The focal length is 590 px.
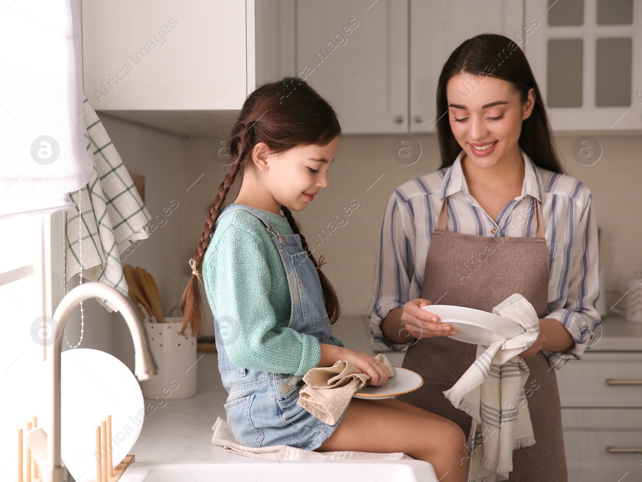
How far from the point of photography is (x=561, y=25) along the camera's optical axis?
83.0 inches

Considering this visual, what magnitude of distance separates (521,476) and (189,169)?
1.59m

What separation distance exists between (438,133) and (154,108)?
0.62 m

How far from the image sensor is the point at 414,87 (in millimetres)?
2126

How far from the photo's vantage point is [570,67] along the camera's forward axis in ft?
6.96

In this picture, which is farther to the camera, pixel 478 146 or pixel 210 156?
pixel 210 156

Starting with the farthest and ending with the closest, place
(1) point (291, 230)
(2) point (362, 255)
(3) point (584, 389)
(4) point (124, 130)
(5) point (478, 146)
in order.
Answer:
1. (2) point (362, 255)
2. (3) point (584, 389)
3. (4) point (124, 130)
4. (5) point (478, 146)
5. (1) point (291, 230)

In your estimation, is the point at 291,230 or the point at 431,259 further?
the point at 431,259

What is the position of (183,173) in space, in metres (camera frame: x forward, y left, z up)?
(2.24, 0.52, 0.26)

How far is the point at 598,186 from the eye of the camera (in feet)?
7.94

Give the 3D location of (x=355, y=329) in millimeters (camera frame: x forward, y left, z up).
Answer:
(2177, -126, -327)

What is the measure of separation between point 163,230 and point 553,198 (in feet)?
3.85

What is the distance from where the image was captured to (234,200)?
99cm

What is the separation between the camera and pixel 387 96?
2129mm

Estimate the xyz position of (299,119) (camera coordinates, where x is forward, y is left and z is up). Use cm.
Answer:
(93, 3, 19)

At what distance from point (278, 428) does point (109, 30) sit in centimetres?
86

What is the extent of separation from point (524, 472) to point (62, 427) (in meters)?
0.87

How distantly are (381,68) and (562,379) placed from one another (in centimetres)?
126

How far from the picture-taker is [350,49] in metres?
2.13

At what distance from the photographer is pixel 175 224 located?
206cm

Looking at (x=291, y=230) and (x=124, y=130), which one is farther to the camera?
(x=124, y=130)

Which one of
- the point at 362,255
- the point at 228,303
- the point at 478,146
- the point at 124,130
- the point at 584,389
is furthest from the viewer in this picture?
the point at 362,255

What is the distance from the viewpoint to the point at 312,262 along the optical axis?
40.0 inches
